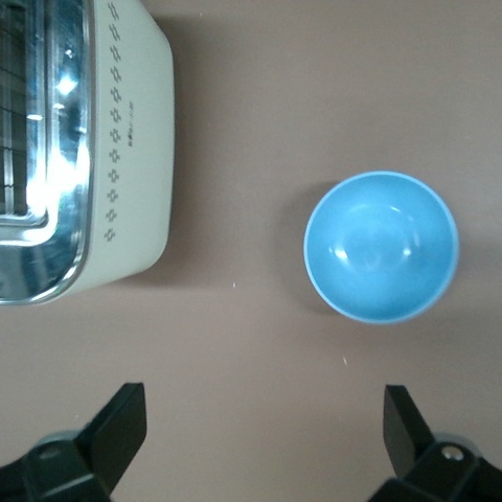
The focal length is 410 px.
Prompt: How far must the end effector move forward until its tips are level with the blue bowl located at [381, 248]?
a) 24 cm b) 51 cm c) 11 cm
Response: a

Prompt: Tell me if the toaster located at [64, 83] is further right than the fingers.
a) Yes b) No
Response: b

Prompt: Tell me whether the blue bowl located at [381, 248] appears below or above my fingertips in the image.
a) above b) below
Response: a

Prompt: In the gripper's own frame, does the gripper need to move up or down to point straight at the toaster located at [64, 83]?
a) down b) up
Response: b

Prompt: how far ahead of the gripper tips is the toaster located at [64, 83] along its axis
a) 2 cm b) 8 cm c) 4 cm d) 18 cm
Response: b

